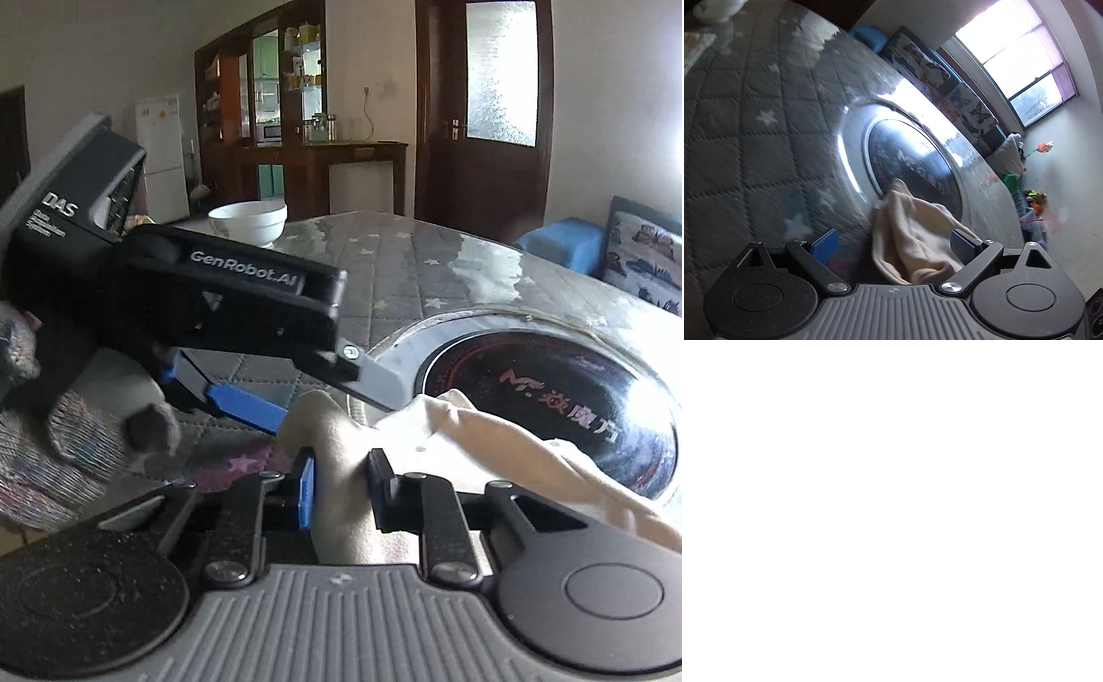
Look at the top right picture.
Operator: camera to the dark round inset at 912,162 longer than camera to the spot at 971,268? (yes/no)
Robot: yes
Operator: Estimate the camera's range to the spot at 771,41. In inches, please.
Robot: The depth is 9.0 in.
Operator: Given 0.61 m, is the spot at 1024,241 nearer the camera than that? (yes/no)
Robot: no
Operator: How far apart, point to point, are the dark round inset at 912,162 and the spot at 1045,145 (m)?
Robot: Straight line: 2.684 m.
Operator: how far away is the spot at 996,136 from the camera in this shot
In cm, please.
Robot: 203.6 cm, roughly.
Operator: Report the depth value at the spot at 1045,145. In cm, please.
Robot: 204.2 cm, roughly.
